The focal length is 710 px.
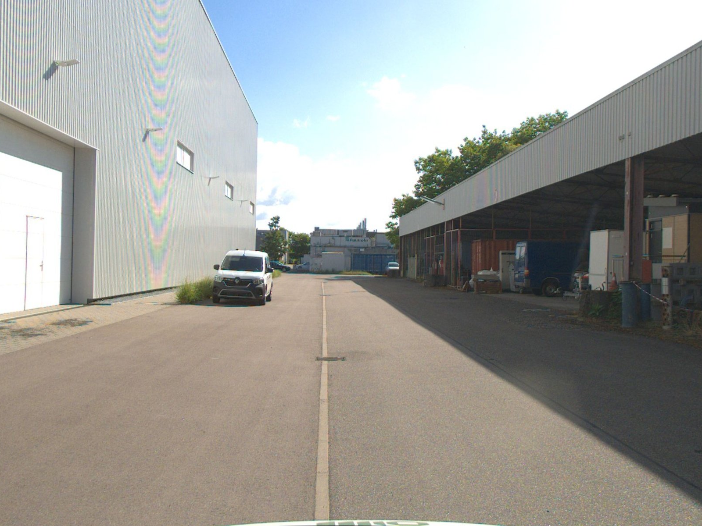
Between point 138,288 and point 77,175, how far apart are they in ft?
20.0

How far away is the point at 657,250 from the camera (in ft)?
68.1

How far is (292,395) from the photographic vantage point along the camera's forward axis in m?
8.33

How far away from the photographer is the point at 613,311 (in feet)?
56.4

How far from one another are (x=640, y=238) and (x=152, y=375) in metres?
17.0

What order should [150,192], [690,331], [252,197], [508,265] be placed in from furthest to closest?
[252,197], [508,265], [150,192], [690,331]

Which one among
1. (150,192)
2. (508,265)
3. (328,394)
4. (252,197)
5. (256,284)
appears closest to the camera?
(328,394)

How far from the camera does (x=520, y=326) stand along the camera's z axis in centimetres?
1654

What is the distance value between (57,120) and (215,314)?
6369 millimetres

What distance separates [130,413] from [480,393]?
3.94 m

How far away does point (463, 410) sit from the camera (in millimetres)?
7418

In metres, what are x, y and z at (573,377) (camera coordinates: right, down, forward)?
(2.92, 1.43, 9.37)

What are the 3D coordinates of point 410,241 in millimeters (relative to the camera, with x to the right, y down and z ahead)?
(5887, -2030, 70684)

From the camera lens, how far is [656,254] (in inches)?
738

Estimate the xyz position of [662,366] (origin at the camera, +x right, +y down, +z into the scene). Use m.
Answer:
(4.44, 1.41, 10.22)

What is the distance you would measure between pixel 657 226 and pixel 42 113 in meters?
16.9

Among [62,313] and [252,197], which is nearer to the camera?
[62,313]

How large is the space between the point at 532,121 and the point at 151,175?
198 ft

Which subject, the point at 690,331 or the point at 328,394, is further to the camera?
the point at 690,331

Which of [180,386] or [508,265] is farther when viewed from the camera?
[508,265]

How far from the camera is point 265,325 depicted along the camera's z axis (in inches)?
681

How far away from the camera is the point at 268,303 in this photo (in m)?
25.6

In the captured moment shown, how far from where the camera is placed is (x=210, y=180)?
137 feet
